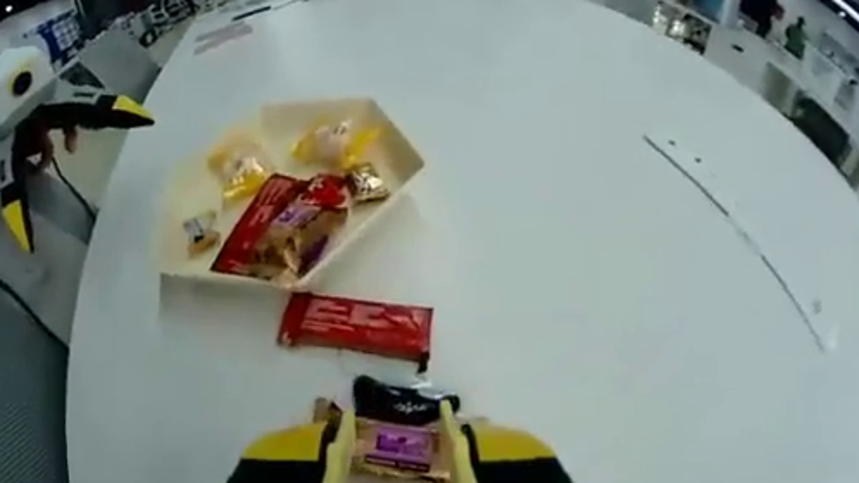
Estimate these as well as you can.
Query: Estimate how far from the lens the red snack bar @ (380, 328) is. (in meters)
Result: 0.185 m
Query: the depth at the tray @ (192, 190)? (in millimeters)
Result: 273 mm
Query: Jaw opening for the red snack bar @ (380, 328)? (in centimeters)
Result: 2.6 cm
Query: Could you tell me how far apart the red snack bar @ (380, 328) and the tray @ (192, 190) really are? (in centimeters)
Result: 21.6 cm
